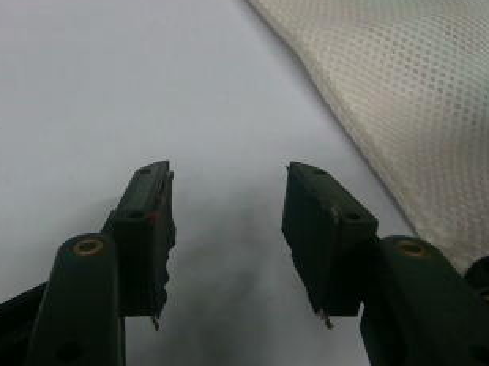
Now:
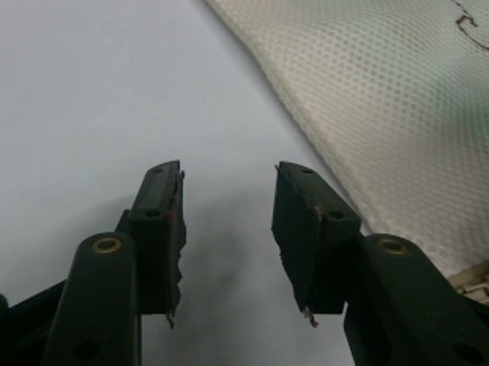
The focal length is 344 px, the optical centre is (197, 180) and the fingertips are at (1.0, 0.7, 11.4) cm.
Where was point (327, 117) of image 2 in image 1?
[374, 119]
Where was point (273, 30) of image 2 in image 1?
[319, 30]
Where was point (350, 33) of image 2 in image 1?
[400, 34]
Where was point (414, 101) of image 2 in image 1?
[467, 105]
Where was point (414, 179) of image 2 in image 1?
[466, 185]
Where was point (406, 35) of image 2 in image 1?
[459, 36]
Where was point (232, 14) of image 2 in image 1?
[276, 14]
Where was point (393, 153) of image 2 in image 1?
[444, 158]
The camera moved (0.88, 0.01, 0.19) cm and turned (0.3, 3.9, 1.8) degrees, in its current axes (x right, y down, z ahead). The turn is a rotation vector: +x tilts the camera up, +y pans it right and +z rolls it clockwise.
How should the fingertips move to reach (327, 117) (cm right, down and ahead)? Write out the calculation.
Match in image 1: (374, 119)
Lens distortion: small, but the point shifts too little to triangulate reliably
Depth ≈ 15.8 cm
Right of the camera = (x − centre x) × depth ÷ focal length = (327 − 197) × 15.8 ÷ 344 = 6.0 cm
Down from the camera = (y − centre y) × depth ÷ focal length = (117 − 180) × 15.8 ÷ 344 = -2.9 cm
Offset = (right, down, depth) − fingertips = (6.0, -2.9, 15.8) − (1.0, 0.7, 11.4) = (5.0, -3.6, 4.4) cm
Is that point where the fingertips would close? no
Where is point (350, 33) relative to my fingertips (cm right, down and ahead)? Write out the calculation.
Match in image 1: (400, 34)
Lens distortion: small
Corrected for the turn = (400, 34) rotated by (-0.3, -3.9, -1.8) degrees = (365, 36)
Disparity in x = 365 − 350 = 15 px
Pixels from centre = 365 − 197 = 168 px
Depth = (focal length × move right − pixels from centre × move ahead) ÷ disparity = (344 × 0.88 − 168 × 0.19) ÷ 15 = (302.72 − 31.92) ÷ 15 = 270.8 ÷ 15 = 18.1 cm
Right of the camera ≈ 8.2 cm
Down from the camera ≈ -7.8 cm
Offset = (right, down, depth) − fingertips = (8.2, -7.8, 18.1) − (1.0, 0.7, 11.4) = (7.2, -8.5, 6.7) cm
Is that point where the fingertips would close? no
